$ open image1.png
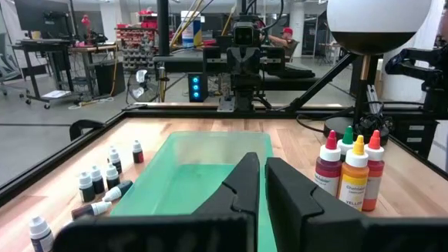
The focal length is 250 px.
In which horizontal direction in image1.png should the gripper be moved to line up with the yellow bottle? right
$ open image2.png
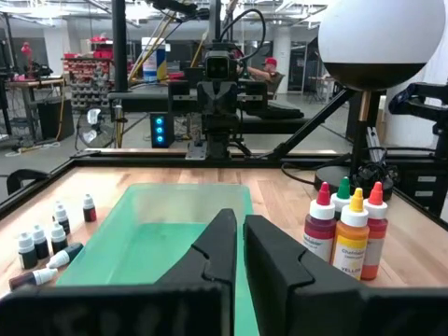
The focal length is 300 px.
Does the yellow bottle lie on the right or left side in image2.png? right
